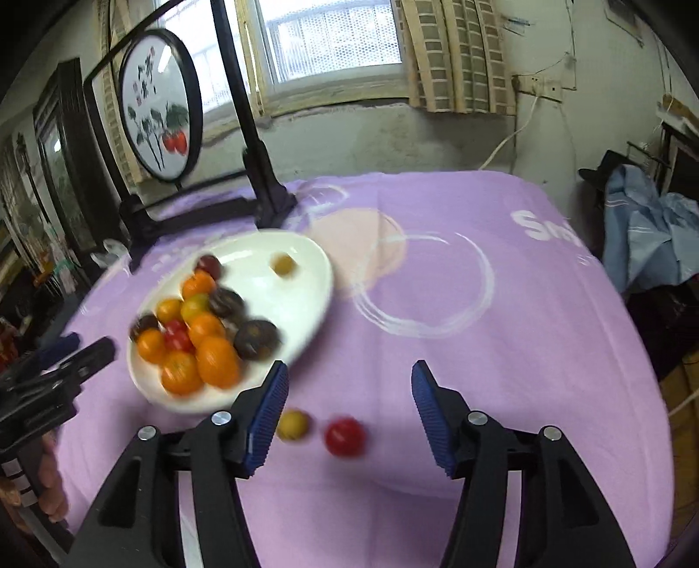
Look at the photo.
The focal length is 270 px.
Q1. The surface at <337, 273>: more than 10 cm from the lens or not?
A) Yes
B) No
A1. A) Yes

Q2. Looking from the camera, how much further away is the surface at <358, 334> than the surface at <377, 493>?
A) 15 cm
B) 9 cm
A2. B) 9 cm

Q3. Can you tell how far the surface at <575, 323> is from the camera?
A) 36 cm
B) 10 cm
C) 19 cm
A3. C) 19 cm

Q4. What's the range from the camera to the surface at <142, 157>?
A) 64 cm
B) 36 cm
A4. B) 36 cm

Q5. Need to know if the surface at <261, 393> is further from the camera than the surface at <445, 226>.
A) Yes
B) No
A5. B) No

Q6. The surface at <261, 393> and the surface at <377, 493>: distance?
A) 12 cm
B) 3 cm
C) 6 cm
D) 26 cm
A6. A) 12 cm

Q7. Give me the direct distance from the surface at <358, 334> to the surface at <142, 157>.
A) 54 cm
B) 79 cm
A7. A) 54 cm

